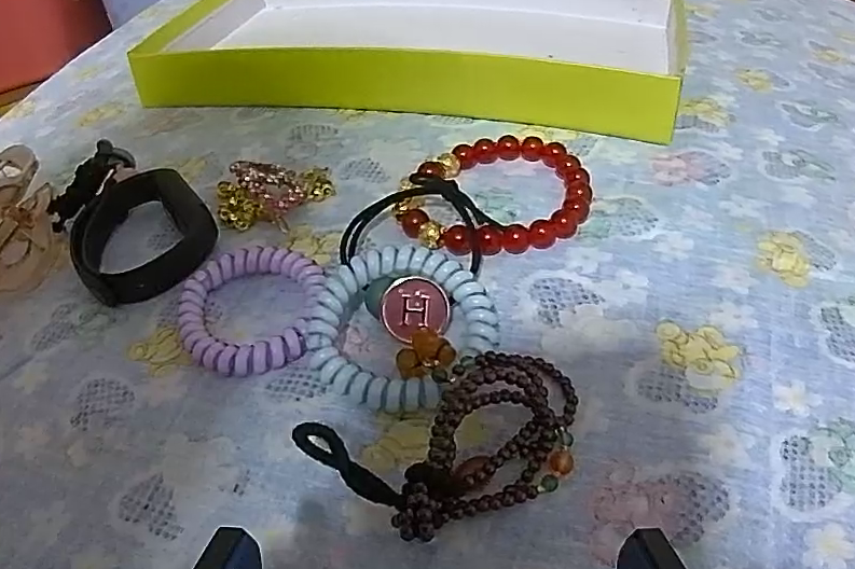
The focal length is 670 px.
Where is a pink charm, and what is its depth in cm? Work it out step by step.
Pixel: (412, 304)
Edge pixels: (379, 317), (448, 298)
Size in the image = sqrt((448 - 379)^2 + (317 - 298)^2) = 72 px
Physical size ≈ 2.1 cm
Distance = focal length * physical size / size in the image = 670 * 2.1 / 72 = 19.5 cm
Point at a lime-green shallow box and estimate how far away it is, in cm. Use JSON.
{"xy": [459, 36], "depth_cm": 33.8}
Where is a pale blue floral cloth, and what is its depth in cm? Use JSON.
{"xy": [801, 323], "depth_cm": 19.3}
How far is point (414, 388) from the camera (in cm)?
17.9
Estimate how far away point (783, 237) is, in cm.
21.9
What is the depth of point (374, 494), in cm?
15.6
